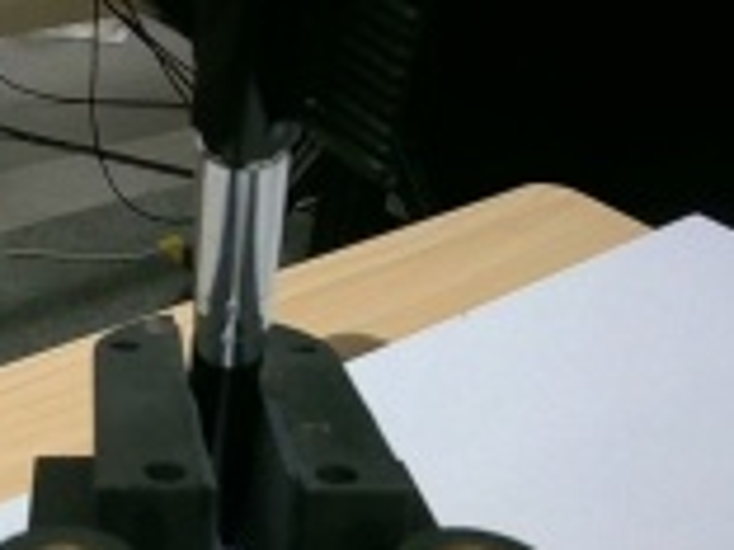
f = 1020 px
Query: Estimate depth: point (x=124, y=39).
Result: The camera depth at point (x=124, y=39) is 244.9 centimetres.
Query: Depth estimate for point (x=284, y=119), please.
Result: Looking through the camera, point (x=284, y=119) is about 8.9 centimetres away.
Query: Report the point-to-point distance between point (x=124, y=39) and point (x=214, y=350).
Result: Measured in 3D, the distance from point (x=124, y=39) to point (x=214, y=350) is 248.7 centimetres.
